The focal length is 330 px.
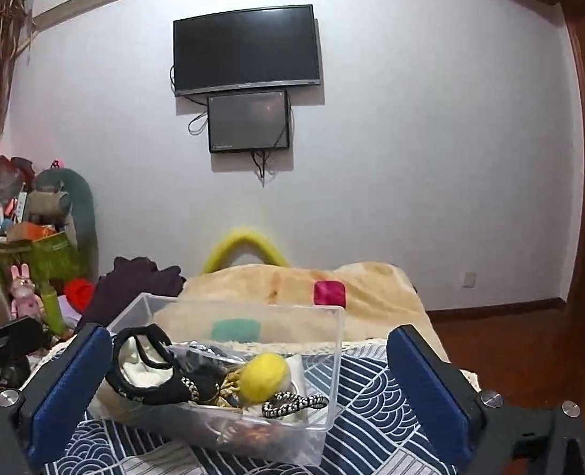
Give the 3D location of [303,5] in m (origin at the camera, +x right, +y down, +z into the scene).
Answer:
(0.098, -1.149, 1.349)

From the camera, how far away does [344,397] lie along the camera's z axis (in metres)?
0.313

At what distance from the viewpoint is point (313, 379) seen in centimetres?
34.4

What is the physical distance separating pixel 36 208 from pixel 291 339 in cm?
186.7

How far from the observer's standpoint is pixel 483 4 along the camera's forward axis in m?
1.327

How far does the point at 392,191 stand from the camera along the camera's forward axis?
1626 mm

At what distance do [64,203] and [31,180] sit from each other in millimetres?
376

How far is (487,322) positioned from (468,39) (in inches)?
63.19

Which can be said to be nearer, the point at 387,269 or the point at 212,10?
the point at 387,269

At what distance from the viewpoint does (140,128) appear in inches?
62.45

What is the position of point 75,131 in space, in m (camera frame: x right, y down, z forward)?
(-1.271, -0.645, 1.587)

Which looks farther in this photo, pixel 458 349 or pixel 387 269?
pixel 458 349

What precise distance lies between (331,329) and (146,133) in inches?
63.86

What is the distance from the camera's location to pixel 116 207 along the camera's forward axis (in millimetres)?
1696

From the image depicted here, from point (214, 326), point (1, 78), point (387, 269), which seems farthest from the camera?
point (1, 78)

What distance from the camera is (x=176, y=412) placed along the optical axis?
0.235 m

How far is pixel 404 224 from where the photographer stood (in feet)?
5.464

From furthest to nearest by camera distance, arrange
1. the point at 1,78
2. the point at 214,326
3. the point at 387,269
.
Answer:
the point at 1,78
the point at 387,269
the point at 214,326

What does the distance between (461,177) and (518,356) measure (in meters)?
0.991

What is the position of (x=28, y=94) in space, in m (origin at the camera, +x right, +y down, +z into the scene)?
(-1.724, -0.983, 1.522)

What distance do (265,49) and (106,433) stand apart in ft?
5.293

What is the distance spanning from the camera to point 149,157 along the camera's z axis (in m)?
1.624

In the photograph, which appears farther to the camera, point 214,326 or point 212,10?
point 212,10
